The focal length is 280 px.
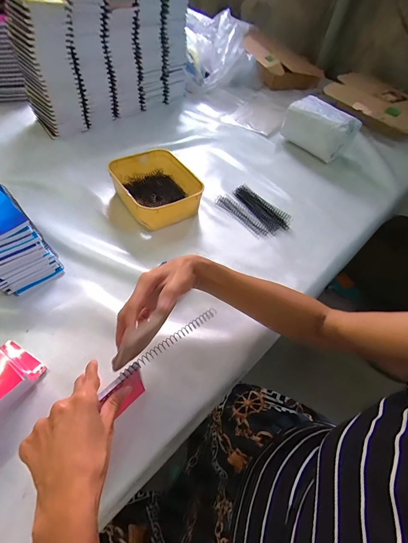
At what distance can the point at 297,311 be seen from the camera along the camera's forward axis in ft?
1.380

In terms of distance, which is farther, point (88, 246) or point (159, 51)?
point (159, 51)

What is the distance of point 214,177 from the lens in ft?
2.555

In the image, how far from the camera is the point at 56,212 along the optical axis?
60.4cm

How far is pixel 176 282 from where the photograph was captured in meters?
0.355

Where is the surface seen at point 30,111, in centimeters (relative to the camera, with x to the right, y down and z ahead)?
(-52.5, -48.6, 85.3)

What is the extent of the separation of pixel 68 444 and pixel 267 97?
1288 millimetres

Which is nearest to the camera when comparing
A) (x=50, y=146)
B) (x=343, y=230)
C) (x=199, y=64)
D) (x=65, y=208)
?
(x=65, y=208)

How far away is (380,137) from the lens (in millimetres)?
947

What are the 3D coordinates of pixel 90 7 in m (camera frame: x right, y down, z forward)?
(-0.274, -0.640, 0.680)

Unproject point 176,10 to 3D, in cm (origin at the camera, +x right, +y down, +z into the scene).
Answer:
(-8.1, -77.6, 83.6)

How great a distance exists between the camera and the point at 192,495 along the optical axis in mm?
505

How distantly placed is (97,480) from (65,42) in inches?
34.60

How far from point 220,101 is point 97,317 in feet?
3.249

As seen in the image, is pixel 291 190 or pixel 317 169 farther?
pixel 317 169

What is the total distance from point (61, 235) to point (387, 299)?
1.620 meters

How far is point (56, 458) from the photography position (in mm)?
242

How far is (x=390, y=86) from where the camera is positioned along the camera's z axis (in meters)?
1.036

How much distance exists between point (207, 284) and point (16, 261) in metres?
0.298

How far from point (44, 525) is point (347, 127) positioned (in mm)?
953

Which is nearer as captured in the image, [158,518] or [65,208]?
[158,518]

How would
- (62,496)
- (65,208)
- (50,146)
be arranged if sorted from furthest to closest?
1. (50,146)
2. (65,208)
3. (62,496)

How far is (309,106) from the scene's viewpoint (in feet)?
2.664
